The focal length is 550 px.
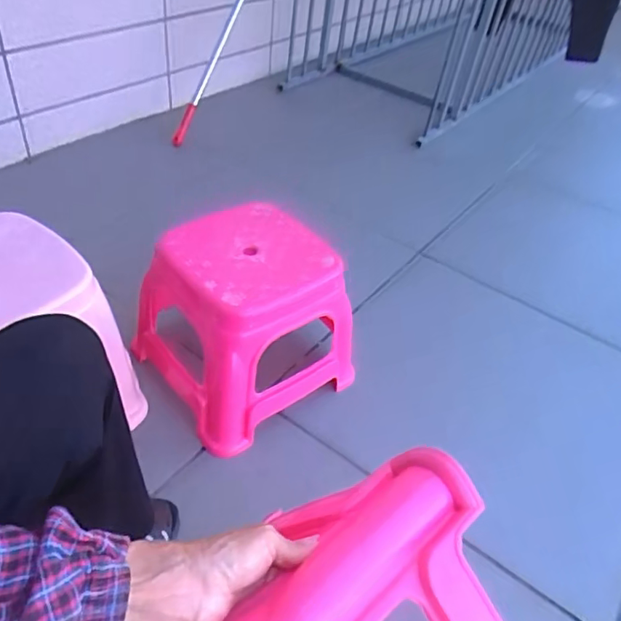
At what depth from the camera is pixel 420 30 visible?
1974 millimetres

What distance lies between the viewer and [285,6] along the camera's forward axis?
1.568 meters

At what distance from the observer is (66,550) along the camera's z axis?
314mm

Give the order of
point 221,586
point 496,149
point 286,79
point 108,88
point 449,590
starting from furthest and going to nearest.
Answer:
point 286,79
point 496,149
point 108,88
point 449,590
point 221,586

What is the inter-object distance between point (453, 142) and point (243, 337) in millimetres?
1056

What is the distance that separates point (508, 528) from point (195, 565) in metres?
0.760

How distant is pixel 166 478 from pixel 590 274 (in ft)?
3.427

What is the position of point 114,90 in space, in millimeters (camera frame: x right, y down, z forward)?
(-490, -549, 1363)

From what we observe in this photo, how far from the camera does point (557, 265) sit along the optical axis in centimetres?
130.6

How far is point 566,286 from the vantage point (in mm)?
1279

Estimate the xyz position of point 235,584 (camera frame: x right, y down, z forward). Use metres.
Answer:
(-0.050, 0.180, 0.359)

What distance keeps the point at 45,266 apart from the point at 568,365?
35.85 inches

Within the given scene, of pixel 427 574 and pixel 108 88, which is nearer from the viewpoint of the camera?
pixel 427 574

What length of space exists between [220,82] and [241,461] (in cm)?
114.4

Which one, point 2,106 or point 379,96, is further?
point 379,96

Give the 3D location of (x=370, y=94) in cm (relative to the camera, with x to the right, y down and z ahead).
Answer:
(15.8, -57.5, 147.1)

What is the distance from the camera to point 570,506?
92.9 centimetres

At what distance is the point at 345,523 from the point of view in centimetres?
42.5

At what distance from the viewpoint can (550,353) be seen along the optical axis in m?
1.071

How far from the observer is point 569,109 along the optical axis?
1723 millimetres

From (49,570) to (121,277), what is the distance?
4.445 feet

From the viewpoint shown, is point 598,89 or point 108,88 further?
point 598,89

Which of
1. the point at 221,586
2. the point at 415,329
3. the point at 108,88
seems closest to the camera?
the point at 221,586
